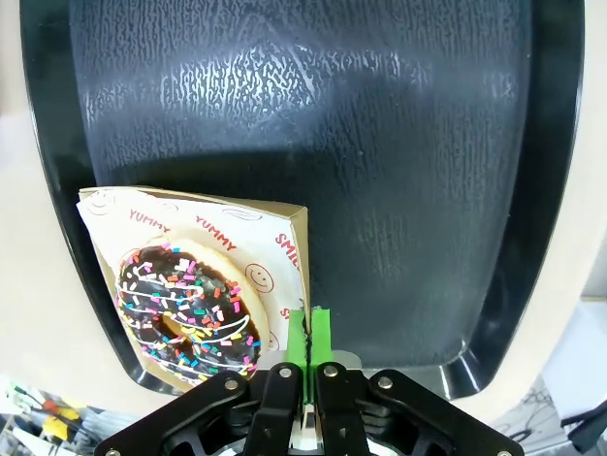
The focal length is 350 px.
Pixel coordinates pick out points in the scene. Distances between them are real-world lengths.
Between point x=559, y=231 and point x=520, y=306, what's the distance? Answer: Approximately 59mm
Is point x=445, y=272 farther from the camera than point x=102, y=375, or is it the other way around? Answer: Point x=102, y=375
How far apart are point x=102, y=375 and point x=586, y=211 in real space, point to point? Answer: Approximately 442mm
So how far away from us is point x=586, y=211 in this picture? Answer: Approximately 185mm
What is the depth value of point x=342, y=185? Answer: Approximately 183mm
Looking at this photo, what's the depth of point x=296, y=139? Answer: Approximately 172mm
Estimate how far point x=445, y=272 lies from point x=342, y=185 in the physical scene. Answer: Approximately 87mm
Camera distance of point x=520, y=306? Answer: Approximately 190mm
